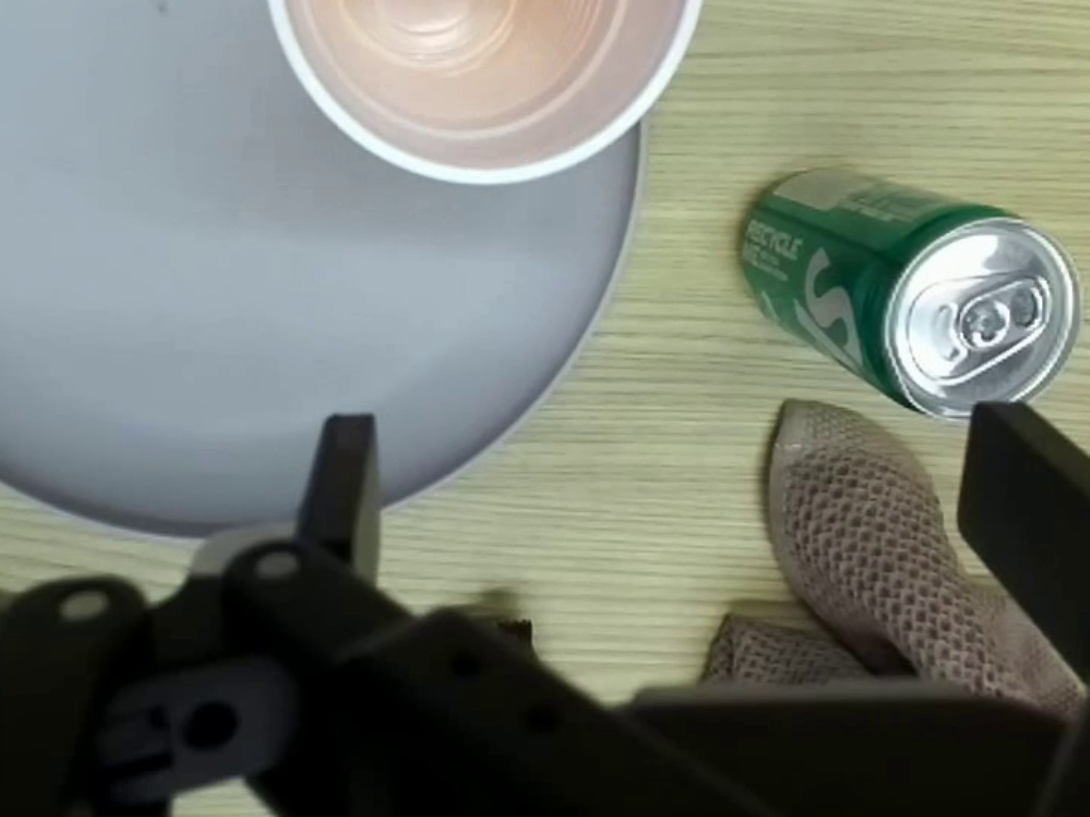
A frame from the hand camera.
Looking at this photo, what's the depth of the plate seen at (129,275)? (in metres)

Roughly 0.350 metres.

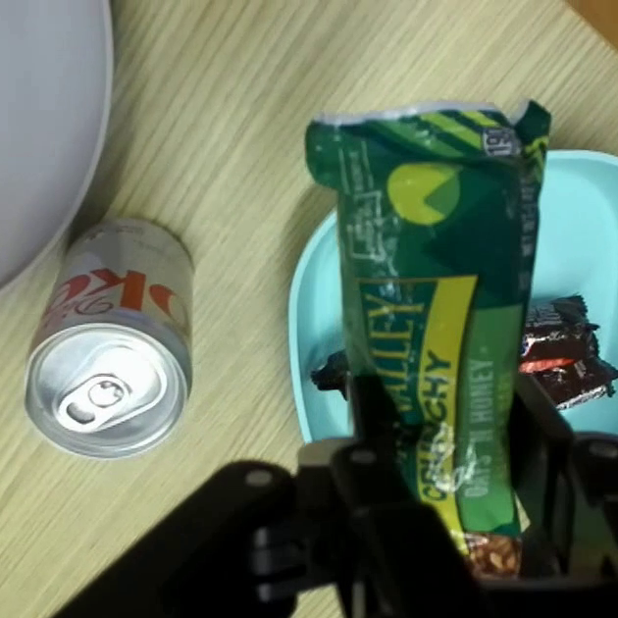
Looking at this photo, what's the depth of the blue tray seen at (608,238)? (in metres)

Roughly 0.355 metres.

